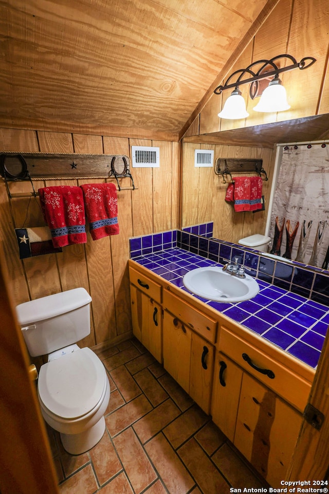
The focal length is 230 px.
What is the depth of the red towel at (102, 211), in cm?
159.0
